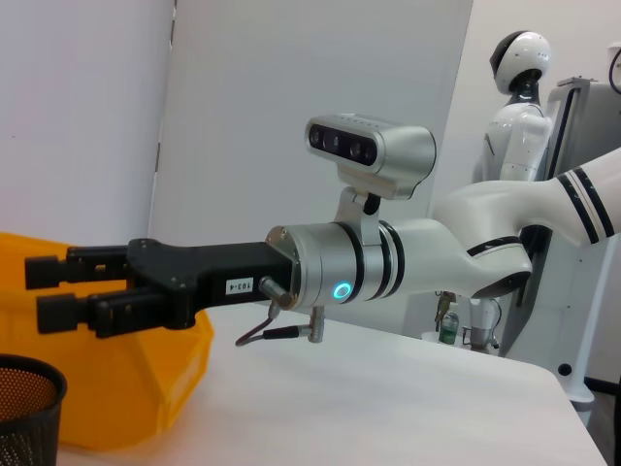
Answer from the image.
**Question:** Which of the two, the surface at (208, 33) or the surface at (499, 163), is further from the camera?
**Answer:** Probably the surface at (499, 163).

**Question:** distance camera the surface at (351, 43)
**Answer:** Maybe 815 millimetres.

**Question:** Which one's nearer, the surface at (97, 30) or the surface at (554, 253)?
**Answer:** The surface at (97, 30), by the look of it.

